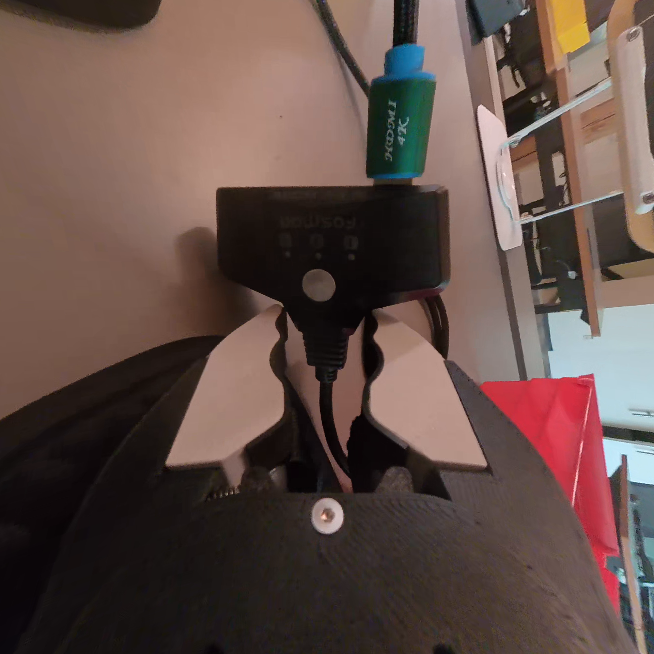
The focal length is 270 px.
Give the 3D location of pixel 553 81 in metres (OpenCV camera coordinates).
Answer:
(1.067, -1.158, 1.296)

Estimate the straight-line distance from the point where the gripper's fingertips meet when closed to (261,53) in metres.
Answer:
0.155

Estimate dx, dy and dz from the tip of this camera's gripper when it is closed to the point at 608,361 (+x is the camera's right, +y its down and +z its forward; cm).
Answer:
(371.9, 46.1, 348.4)

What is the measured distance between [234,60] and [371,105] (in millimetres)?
112

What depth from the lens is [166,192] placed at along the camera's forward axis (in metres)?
0.120

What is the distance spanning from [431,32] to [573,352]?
491.2 centimetres

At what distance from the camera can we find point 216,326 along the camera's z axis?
13.0 centimetres

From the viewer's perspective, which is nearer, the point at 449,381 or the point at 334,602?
the point at 334,602

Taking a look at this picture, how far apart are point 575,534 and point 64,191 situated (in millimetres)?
170

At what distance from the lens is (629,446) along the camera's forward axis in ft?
11.559

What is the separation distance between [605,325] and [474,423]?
4998 mm

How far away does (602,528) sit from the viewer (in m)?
0.303

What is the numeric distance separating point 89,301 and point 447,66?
0.474m

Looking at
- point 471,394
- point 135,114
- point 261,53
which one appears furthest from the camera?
point 261,53

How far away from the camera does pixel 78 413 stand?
0.277 feet

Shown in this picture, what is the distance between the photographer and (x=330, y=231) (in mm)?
99

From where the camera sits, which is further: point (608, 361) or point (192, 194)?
point (608, 361)

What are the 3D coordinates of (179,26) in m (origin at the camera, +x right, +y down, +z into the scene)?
(-0.069, -0.140, 0.128)

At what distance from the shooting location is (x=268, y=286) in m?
0.114

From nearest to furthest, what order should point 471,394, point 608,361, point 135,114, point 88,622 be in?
point 88,622 < point 471,394 < point 135,114 < point 608,361

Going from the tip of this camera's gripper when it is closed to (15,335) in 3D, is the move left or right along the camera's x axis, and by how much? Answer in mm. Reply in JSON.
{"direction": "left", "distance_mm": 99}

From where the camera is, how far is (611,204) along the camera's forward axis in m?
1.756

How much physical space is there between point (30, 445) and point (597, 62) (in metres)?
6.093

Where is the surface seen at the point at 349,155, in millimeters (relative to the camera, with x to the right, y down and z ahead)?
(17, -129, 206)

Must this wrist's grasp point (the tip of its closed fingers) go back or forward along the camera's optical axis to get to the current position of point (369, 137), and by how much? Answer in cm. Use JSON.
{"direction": "back", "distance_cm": 5.3}

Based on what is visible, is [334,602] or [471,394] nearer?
[334,602]

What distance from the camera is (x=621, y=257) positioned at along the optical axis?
5.837 feet
